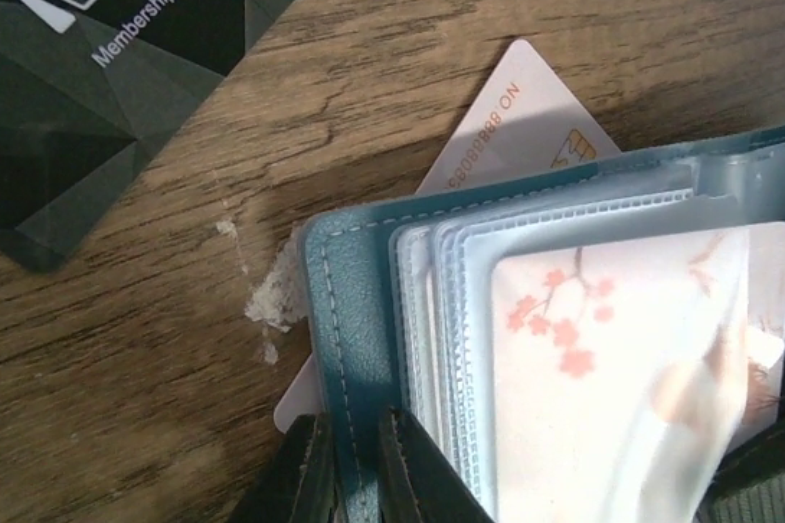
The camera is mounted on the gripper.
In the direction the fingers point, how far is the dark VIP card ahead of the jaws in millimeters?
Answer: 10 millimeters
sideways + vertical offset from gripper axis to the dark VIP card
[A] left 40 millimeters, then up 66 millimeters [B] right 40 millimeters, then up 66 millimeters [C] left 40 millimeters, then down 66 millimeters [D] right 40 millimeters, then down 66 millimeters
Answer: [A]
